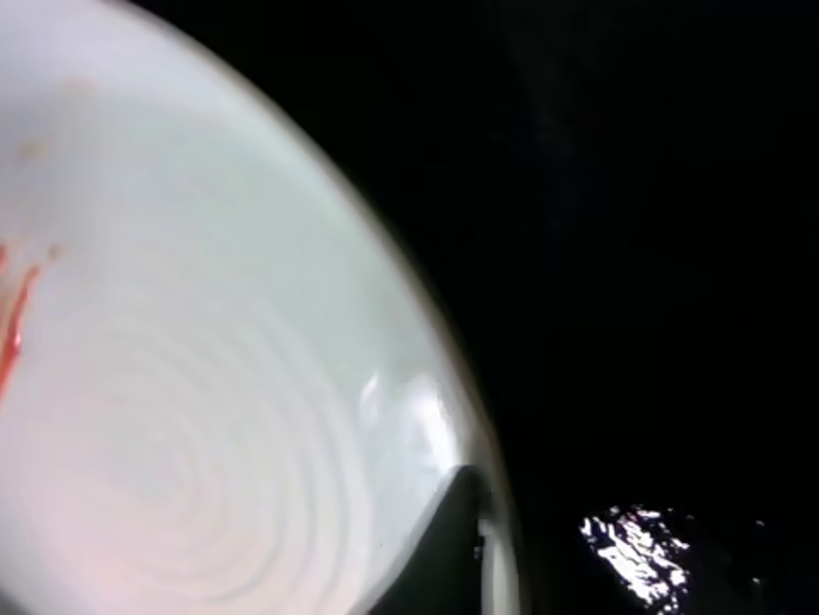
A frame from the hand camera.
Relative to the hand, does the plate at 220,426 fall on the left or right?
Left, judging by the image.
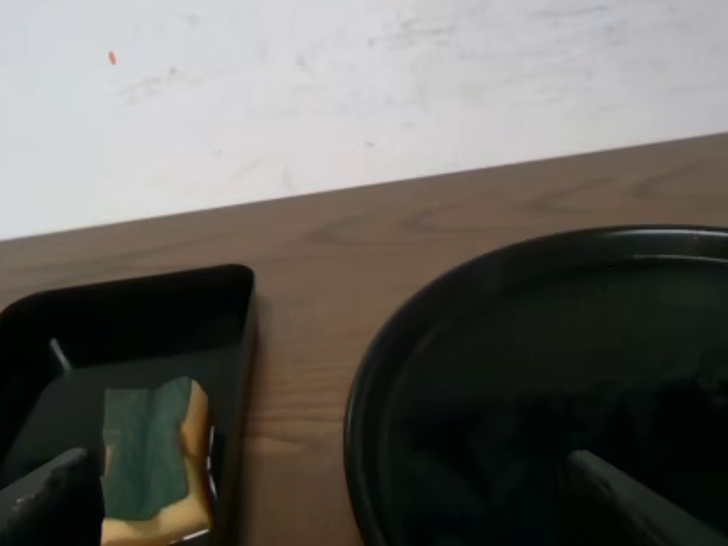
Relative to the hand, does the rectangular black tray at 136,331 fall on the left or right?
Left, judging by the image.
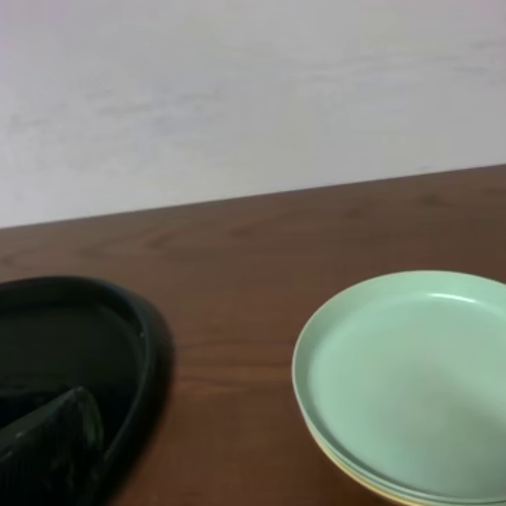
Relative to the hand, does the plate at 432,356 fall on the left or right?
Right, judging by the image.
